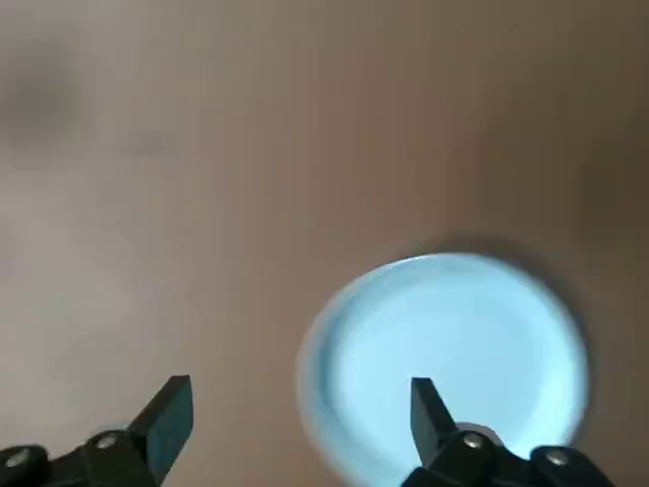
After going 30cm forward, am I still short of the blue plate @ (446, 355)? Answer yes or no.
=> No.
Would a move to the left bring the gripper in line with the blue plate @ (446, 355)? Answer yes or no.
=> No.
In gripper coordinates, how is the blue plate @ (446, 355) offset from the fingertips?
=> 9.6cm to the right, then 4.1cm down, then 12.6cm forward.
